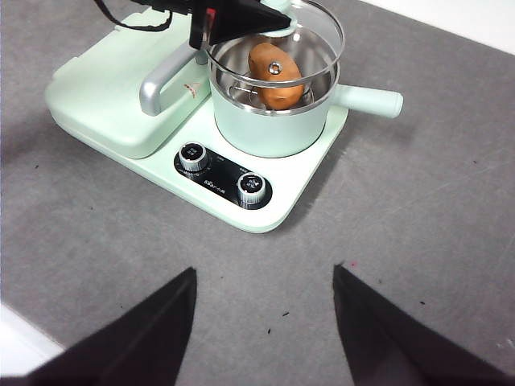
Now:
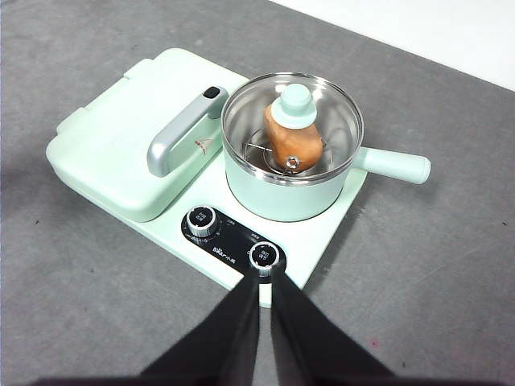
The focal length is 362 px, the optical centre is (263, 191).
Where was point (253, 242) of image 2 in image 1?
[241, 174]
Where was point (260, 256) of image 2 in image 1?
[247, 185]
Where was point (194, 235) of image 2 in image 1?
[186, 170]
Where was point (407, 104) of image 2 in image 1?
[387, 58]
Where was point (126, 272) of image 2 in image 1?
[124, 208]
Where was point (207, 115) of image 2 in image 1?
[194, 59]
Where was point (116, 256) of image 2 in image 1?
[113, 195]
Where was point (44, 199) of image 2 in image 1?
[42, 147]
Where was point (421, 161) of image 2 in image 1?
[394, 96]
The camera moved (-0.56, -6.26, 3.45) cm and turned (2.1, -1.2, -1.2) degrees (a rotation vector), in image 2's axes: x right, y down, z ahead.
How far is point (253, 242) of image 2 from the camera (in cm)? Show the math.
Same point in image 1: (241, 174)
Lens distortion: small
Without the rotation = (241, 174) rotated by (-2.1, 1.2, 1.2) degrees = (249, 187)
Disparity in y = 187 - 242 = -55 px
Pixels from centre = 187 - 191 = -4 px
Depth = (focal length · move down - pixels from centre · move ahead) / disparity = (362 · (-6.26) - (-4) · 3.45) / (-55) = (-2266.12 - (-13.8)) / (-55) = -2252.32 / (-55) = 41.0 cm
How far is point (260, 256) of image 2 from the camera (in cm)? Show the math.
Same point in image 1: (247, 185)
Lens distortion: small
Without the rotation = (247, 185) rotated by (-2.1, 1.2, 1.2) degrees = (255, 198)
Disparity in y = 198 - 256 = -58 px
Pixels from centre = 198 - 191 = 7 px
Depth = (focal length · move down - pixels from centre · move ahead) / disparity = (362 · (-6.26) - 7 · 3.45) / (-58) = (-2266.12 - 24.15) / (-58) = -2290.27 / (-58) = 39.5 cm
